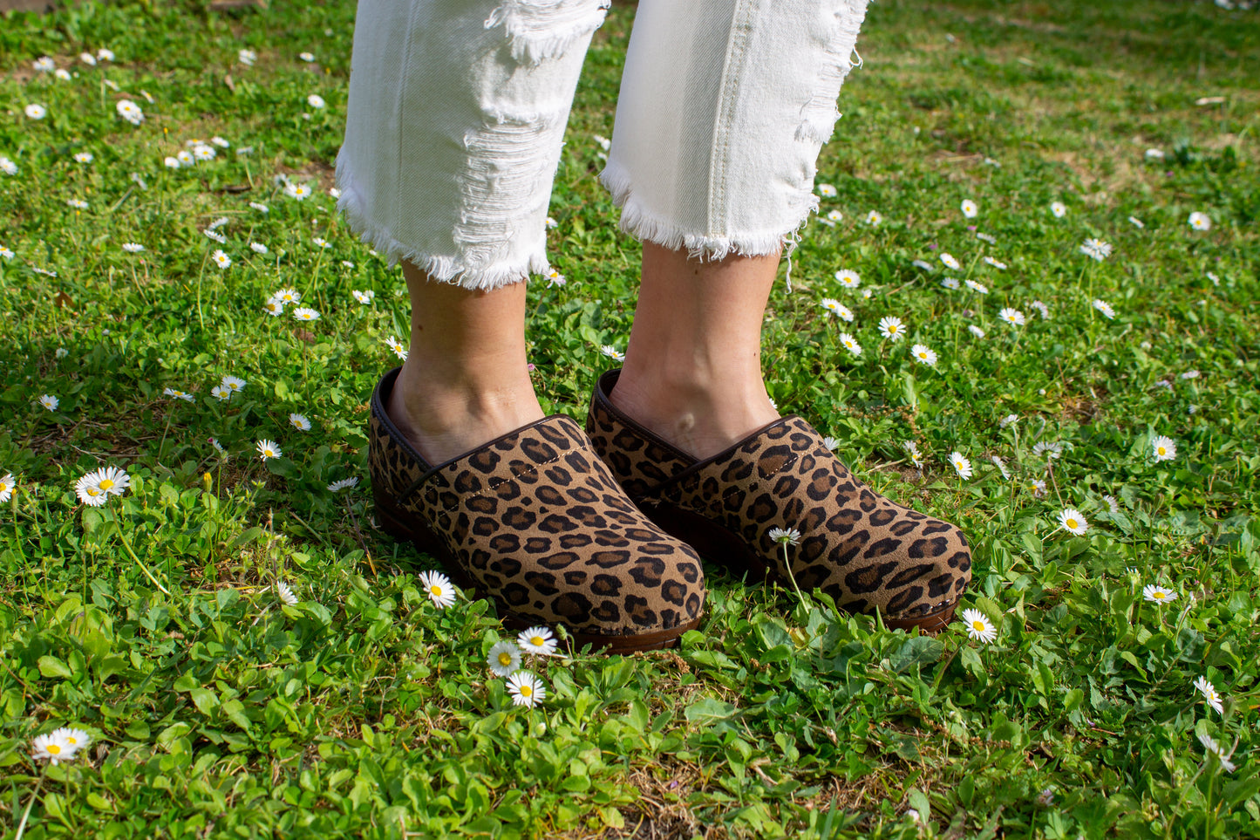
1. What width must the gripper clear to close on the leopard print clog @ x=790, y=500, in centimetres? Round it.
Roughly 8 centimetres
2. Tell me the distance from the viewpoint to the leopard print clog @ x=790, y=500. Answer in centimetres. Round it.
Roughly 69 centimetres
